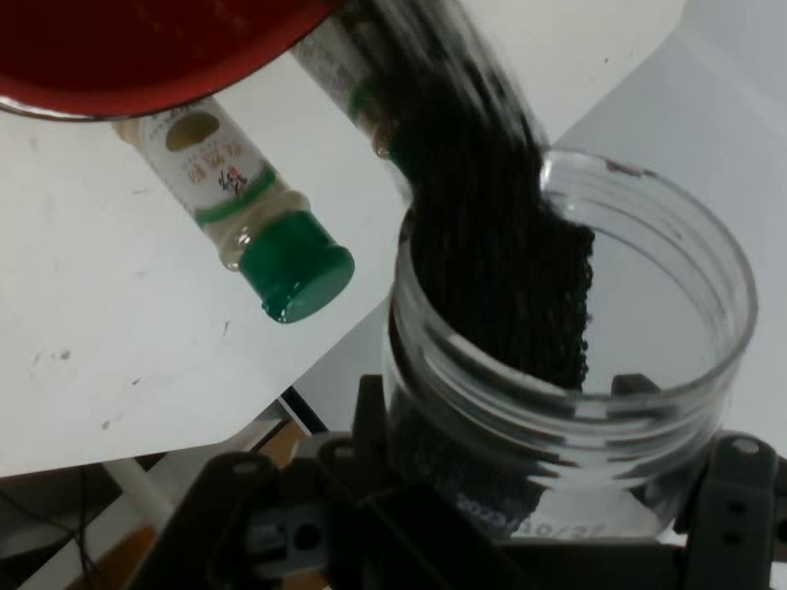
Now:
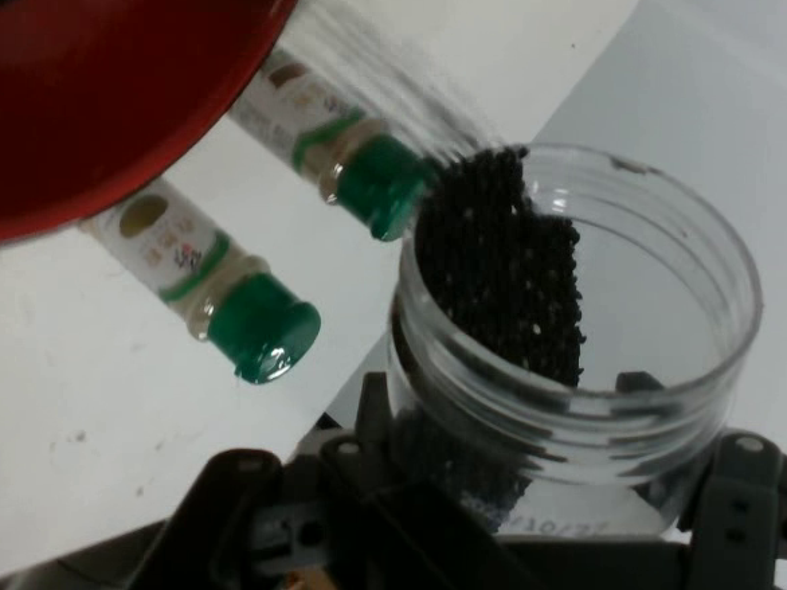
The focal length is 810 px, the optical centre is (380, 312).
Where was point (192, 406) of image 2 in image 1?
[176, 348]
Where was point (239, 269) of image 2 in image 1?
[282, 203]
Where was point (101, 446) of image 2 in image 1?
[82, 370]
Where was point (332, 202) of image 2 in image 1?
[382, 155]
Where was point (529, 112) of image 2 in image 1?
[551, 119]
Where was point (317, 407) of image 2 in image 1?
[289, 376]
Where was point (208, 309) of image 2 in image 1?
[244, 239]
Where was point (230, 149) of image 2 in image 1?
[276, 88]
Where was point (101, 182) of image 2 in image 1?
[177, 78]
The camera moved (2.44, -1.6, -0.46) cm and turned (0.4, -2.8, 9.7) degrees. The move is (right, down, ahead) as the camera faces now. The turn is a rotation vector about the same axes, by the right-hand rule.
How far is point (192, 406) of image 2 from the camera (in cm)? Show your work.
Same point in image 1: (176, 348)
Lens distortion: small
With the camera's turn undone = (176, 348) rotated by (-0.4, 2.8, -9.7) degrees = (227, 383)
Shift in x = 227 - 192 = 35 px
Pixels from centre = 227 - 380 = -153 px
Depth = (focal length * move right - pixels from centre * move ahead) / shift = (810 * 2.44 - (-153) * (-0.46)) / 35 = (1976.4 - 70.38) / 35 = 1906.02 / 35 = 54.5 cm
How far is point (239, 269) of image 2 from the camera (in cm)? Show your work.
Same point in image 1: (282, 203)
Lens distortion: small
With the camera's turn undone = (282, 203) rotated by (-0.4, 2.8, -9.7) degrees = (305, 224)
Shift in x = 305 - 239 = 66 px
Pixels from centre = 305 - 380 = -75 px
Depth = (focal length * move right - pixels from centre * move ahead) / shift = (810 * 2.44 - (-75) * (-0.46)) / 66 = (1976.4 - 34.5) / 66 = 1941.9 / 66 = 29.4 cm
